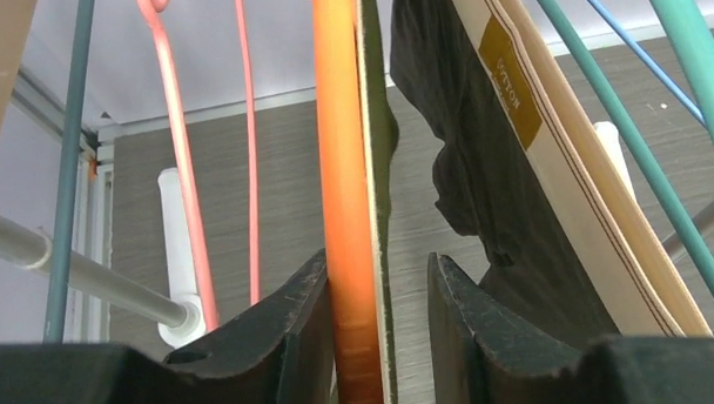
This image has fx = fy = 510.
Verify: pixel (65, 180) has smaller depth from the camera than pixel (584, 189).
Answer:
no
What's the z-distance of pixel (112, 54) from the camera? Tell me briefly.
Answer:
The image puts pixel (112, 54) at a depth of 24 inches.
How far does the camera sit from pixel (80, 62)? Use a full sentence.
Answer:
The distance from the camera to pixel (80, 62) comes out to 10 inches.
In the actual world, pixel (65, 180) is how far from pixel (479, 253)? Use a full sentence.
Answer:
Pixel (479, 253) lies at a distance from pixel (65, 180) of about 17 inches.
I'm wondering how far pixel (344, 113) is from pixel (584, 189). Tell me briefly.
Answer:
distance from pixel (584, 189) to pixel (344, 113) is roughly 4 inches
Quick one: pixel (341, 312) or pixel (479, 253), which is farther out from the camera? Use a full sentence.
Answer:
Seen from the camera, of pixel (479, 253) and pixel (341, 312) the further one is pixel (479, 253).
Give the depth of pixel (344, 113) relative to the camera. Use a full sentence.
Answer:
From where the picture was taken, pixel (344, 113) is about 5 inches away.
